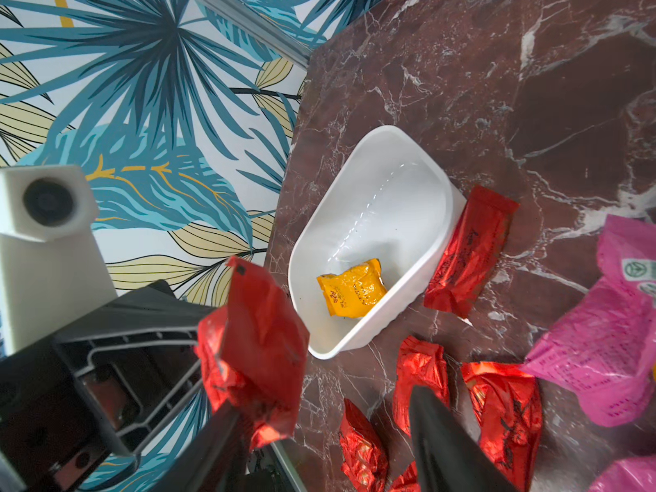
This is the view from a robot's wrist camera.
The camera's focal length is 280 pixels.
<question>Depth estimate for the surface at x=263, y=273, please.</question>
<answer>97 mm</answer>
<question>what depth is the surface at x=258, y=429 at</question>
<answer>90 mm</answer>
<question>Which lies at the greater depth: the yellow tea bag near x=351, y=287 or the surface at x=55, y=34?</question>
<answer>the surface at x=55, y=34</answer>
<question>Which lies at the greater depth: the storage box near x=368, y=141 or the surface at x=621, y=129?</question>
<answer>the storage box near x=368, y=141</answer>
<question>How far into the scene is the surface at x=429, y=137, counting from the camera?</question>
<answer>326 mm</answer>
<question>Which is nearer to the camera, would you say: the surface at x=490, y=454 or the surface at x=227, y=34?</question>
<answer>the surface at x=490, y=454</answer>
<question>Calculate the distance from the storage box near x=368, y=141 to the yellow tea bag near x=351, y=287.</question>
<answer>158 mm</answer>
